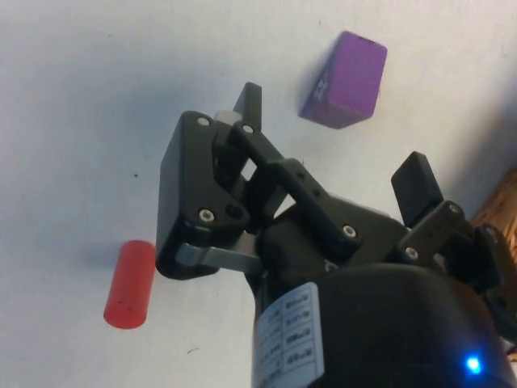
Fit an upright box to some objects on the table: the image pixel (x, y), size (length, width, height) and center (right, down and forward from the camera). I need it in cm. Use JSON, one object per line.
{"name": "purple block", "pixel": [346, 92], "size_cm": [5.3, 2.9, 3.1], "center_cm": [4.9, -5.8, 27.9]}

